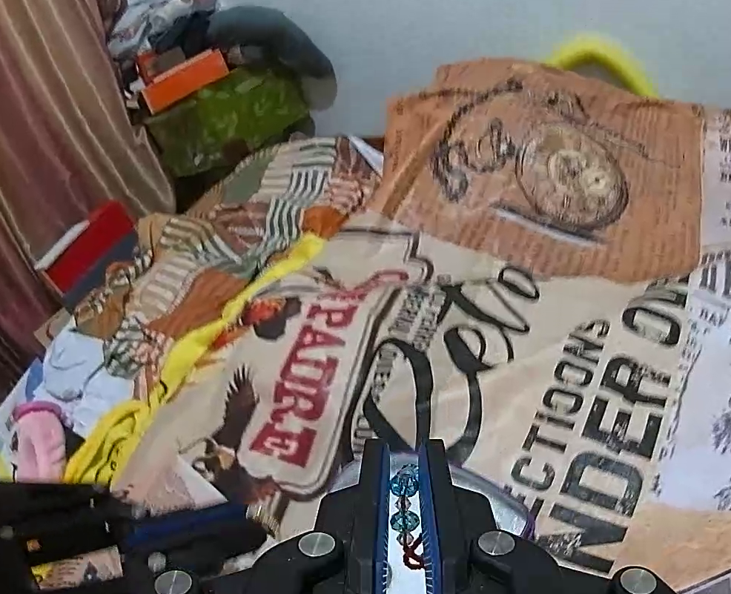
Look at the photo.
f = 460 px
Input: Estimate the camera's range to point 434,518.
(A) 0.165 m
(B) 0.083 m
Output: (B)
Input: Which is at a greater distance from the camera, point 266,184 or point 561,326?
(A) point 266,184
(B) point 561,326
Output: (A)
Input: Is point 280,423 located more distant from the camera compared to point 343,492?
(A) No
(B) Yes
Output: (B)
